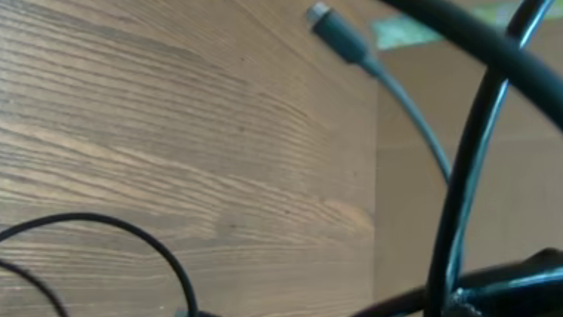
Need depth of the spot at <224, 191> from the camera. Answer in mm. 544mm
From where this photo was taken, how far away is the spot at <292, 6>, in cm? 71.1cm
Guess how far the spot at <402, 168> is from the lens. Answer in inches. 39.4in
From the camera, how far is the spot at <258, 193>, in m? 0.610m
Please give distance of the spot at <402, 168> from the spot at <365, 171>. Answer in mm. 89mm
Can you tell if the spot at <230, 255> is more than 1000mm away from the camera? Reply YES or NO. NO
